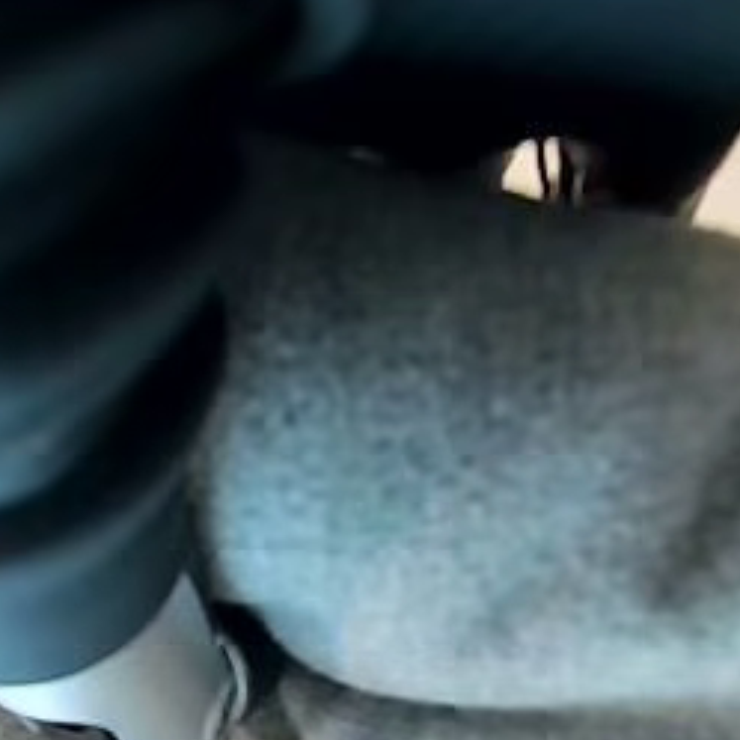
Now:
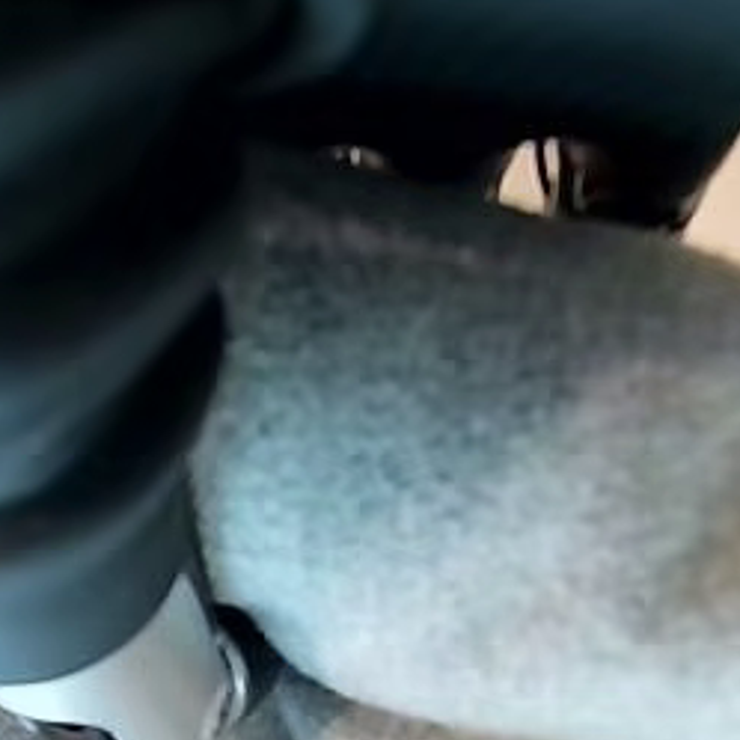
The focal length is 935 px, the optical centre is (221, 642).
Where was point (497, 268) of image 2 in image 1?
moved
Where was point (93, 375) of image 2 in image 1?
on the gripper
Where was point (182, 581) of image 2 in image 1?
on the gripper
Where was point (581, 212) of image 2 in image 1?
on the gripper
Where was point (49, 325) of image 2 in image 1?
on the gripper
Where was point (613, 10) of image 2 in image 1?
on the gripper
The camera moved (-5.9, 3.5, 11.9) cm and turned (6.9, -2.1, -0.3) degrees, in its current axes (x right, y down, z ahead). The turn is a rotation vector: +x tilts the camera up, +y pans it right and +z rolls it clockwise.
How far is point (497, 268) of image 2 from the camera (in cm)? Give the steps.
Same point in image 1: it moved, so can't triangulate
Depth ≈ 7.4 cm
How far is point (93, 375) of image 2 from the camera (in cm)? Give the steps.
Same point in image 1: it moves with the camera, so can't triangulate
Depth ≈ 6.2 cm
